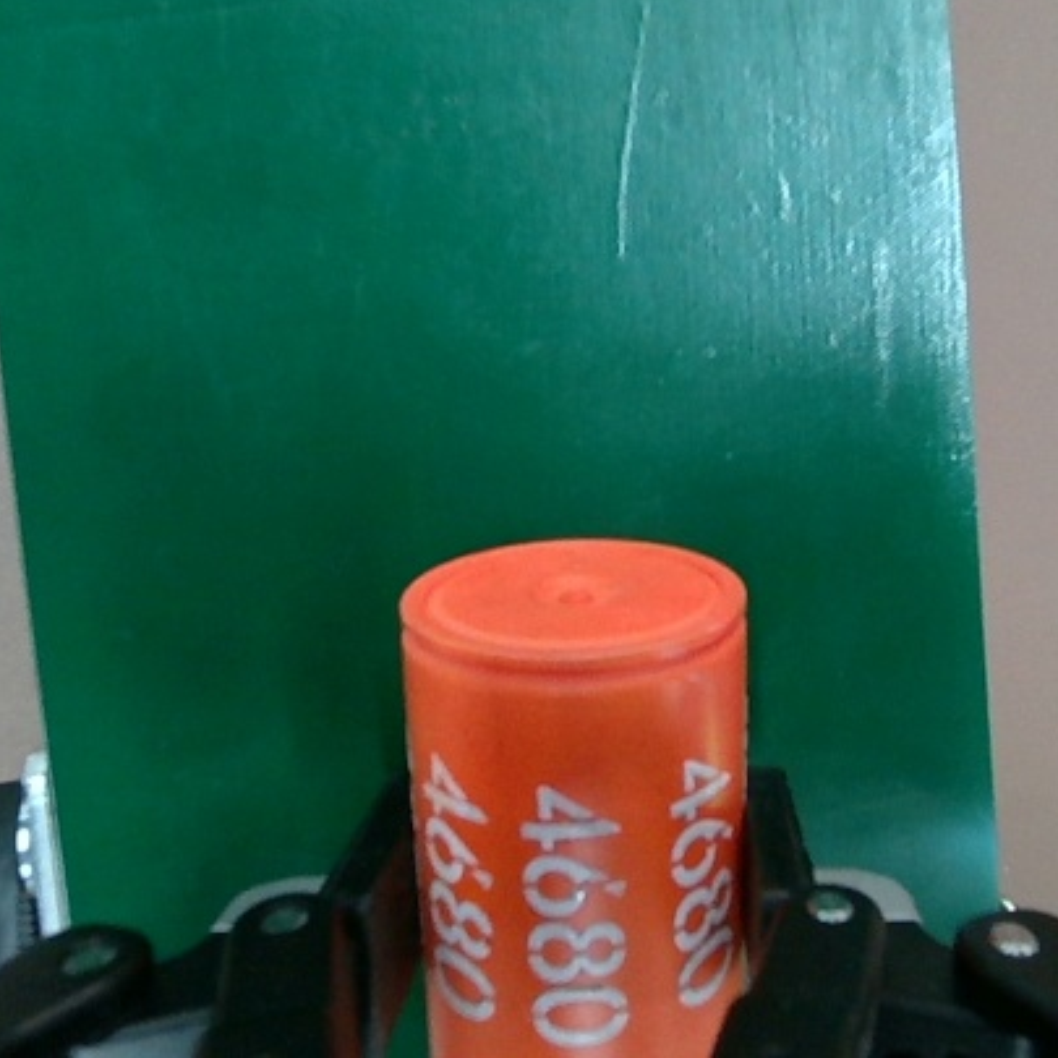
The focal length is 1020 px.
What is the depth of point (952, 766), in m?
0.169
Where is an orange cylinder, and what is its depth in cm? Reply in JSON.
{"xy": [576, 667], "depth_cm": 11.8}
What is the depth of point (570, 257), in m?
0.152
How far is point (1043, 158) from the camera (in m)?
0.261
